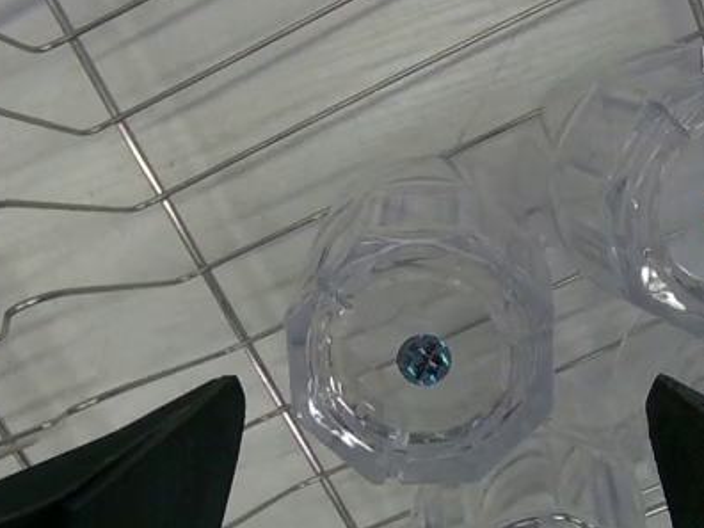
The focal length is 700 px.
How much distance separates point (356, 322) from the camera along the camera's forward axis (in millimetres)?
160

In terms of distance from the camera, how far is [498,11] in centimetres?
24.5

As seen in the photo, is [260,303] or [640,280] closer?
[640,280]

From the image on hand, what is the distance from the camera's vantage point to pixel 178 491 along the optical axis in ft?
0.385

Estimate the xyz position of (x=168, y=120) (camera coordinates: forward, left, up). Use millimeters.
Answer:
(272, 67, 53)

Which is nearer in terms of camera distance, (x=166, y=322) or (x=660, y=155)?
(x=660, y=155)

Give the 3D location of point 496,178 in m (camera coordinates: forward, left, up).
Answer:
(0.258, -0.054, 0.032)

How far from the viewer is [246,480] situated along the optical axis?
1.000 ft

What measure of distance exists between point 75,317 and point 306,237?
4.00 inches

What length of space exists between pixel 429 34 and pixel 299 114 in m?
0.056

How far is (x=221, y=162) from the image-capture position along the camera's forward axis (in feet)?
0.896

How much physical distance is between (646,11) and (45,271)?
0.249 meters

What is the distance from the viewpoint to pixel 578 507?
172 millimetres

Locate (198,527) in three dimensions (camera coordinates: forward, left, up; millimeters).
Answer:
(125, 27, -46)

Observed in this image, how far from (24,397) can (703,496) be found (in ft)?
0.924

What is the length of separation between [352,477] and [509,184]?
0.457 feet

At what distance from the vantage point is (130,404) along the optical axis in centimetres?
30.4

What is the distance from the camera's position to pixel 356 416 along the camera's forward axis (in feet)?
0.549

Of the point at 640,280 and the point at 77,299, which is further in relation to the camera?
the point at 77,299

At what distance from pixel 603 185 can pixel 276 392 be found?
17.9 centimetres

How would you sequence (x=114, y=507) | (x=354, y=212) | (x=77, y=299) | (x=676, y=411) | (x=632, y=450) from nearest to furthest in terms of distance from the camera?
(x=114, y=507)
(x=676, y=411)
(x=354, y=212)
(x=632, y=450)
(x=77, y=299)

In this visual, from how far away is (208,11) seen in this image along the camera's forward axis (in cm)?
26.0

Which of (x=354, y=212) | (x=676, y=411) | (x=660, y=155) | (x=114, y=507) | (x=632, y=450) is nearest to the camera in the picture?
(x=114, y=507)
